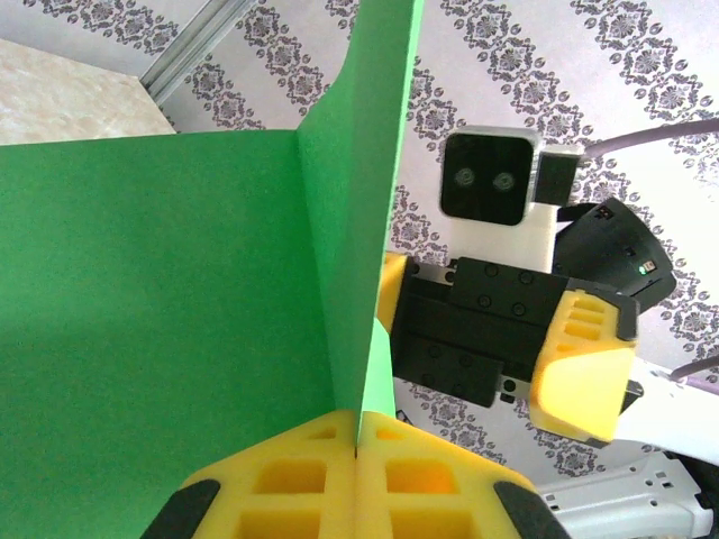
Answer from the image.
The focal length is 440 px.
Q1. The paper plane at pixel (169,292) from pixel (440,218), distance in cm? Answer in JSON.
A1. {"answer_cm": 61.1}

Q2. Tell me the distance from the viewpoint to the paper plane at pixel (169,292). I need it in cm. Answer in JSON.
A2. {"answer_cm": 14.2}

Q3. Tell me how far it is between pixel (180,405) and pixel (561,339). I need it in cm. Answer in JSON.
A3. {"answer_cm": 11.8}

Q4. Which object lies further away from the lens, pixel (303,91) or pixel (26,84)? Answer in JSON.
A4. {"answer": "pixel (303,91)"}

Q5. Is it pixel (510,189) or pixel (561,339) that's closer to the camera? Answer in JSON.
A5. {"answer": "pixel (561,339)"}

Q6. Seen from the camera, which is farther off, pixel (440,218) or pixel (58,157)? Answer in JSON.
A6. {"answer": "pixel (440,218)"}

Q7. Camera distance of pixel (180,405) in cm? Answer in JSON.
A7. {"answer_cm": 12.6}

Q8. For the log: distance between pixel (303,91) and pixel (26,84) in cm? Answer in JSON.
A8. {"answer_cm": 38.3}

